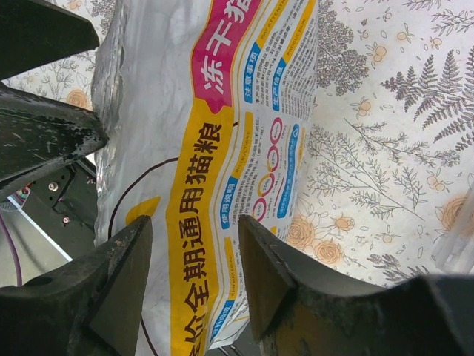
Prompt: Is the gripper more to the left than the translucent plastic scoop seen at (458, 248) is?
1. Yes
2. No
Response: 1

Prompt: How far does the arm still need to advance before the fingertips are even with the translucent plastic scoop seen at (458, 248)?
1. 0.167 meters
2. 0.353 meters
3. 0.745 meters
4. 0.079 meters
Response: 4

